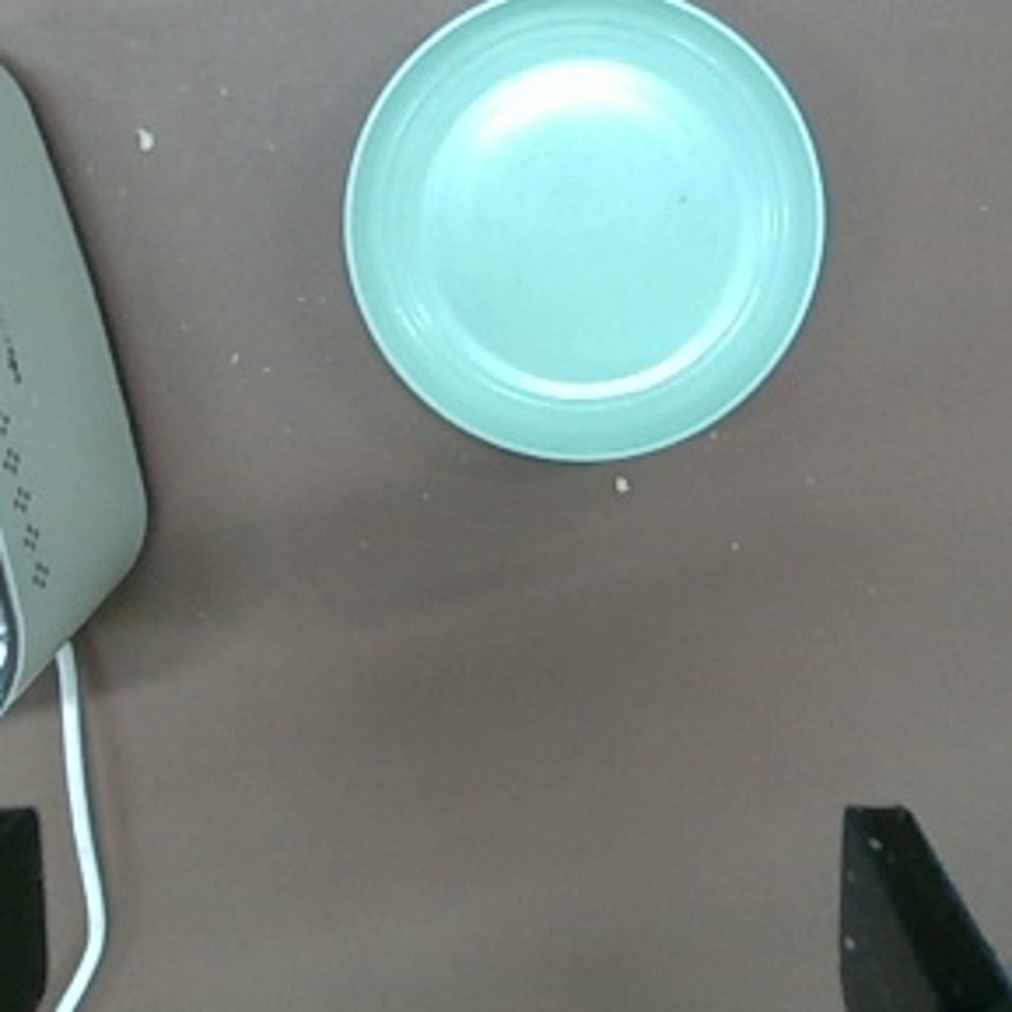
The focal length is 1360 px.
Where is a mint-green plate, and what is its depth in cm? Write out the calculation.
Pixel: (586, 194)
Opposite edges: (348, 222), (821, 222)
Size in the image = 821 - 348 = 473 px
Physical size ≈ 19.7 cm
Depth = focal length · physical size / size in the image = 1360 · 19.7 / 473 = 56.6 cm
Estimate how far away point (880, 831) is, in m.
0.143
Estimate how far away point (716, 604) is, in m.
0.609
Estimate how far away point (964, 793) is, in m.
0.623
